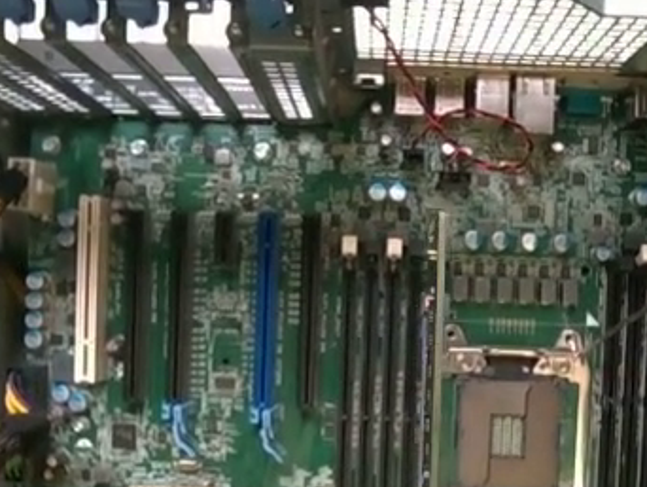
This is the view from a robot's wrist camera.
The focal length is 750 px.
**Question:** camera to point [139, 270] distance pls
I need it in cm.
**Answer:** 35.4

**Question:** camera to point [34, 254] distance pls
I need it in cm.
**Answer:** 36.4

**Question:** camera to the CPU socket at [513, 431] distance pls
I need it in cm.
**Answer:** 34.3

